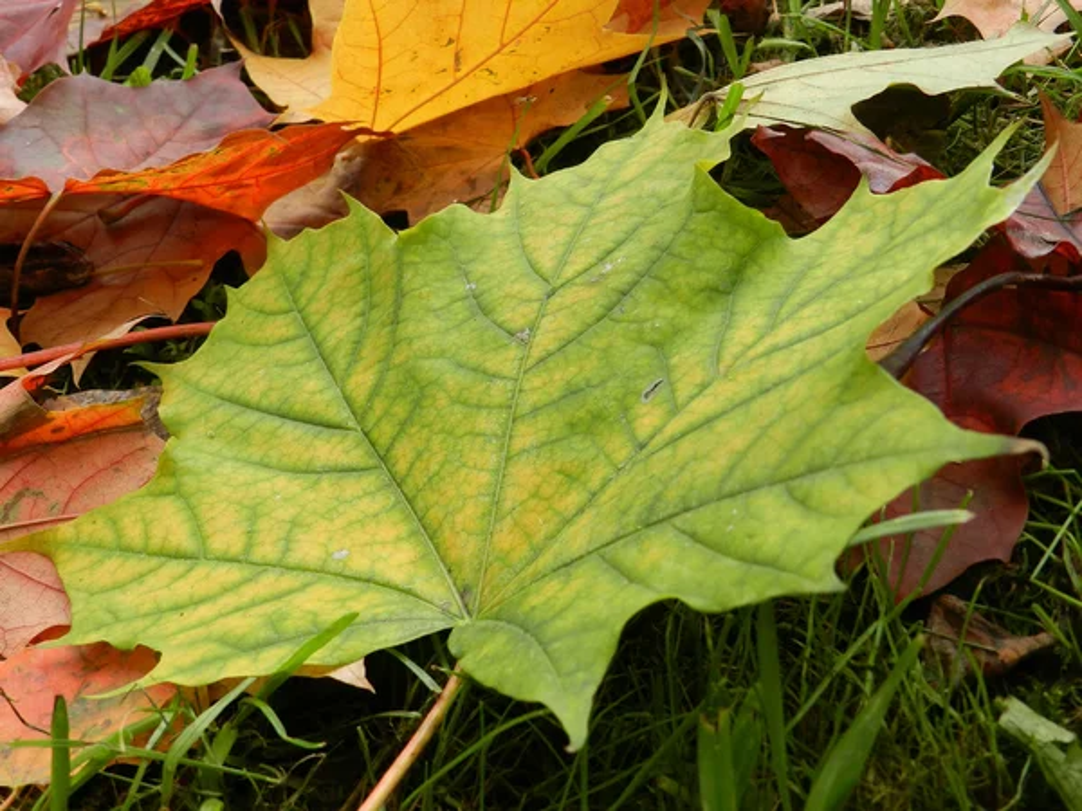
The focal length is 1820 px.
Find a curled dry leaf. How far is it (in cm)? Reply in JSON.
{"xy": [873, 76], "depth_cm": 34.7}
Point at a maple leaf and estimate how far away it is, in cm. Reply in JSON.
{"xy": [527, 428], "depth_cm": 28.5}
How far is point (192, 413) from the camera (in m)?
0.306
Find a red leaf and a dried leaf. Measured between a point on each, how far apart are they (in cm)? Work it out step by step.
Red leaf: pixel (235, 172), depth: about 35.2 cm
Dried leaf: pixel (974, 640), depth: about 29.1 cm
Gap in the image plane: about 15.3 cm
Depth gap = 35.2 - 29.1 = 6.1 cm
Distance = sqrt(gap in the image plane^2 + depth gap^2) = sqrt(15.3^2 + 6.1^2) = 16.5 cm
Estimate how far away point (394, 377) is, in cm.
29.8
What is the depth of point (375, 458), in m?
0.294
